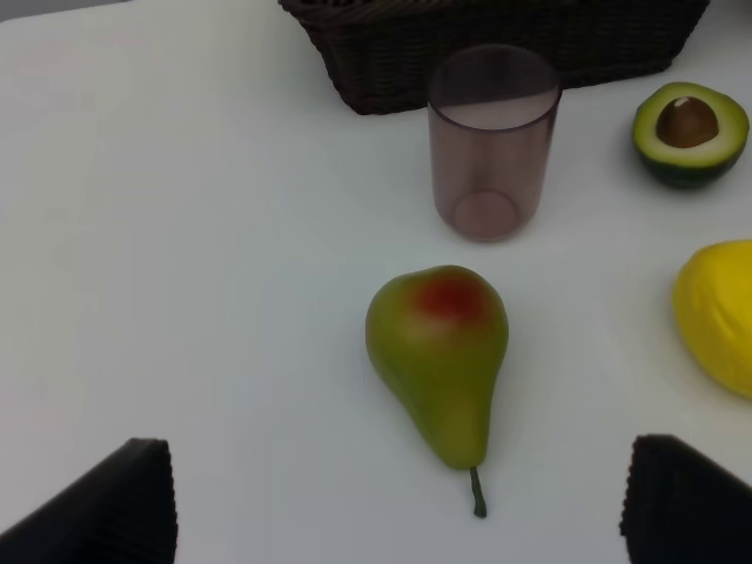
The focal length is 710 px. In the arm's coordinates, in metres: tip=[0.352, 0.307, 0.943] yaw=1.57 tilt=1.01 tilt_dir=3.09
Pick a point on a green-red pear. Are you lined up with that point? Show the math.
Green-red pear: pixel (437, 353)
Where the gripper would land, going straight down: below the image
Offset right in the image ≈ 0.035 m
Offset up in the image ≈ 0.118 m
Image right, in the arm's axes = (cos(yaw), sin(yaw)) = (cos(1.57), sin(1.57)) = (0.001, 1.000)
Image up, in the arm's axes = (-sin(yaw), cos(yaw)) = (-1.000, 0.001)
Move = offset right × image right + offset up × image up = 0.035 × (0.001, 1.000) + 0.118 × (-1.000, 0.001) = (-0.118, 0.035) m
New position = tip + move = (0.352, 0.307) + (-0.118, 0.035) = (0.234, 0.342) m
Distance to move = √((-0.118)² + 0.035²) = 0.123 m
Lined up (within 0.02 m)? 0.123 ≥ 0.02, so no
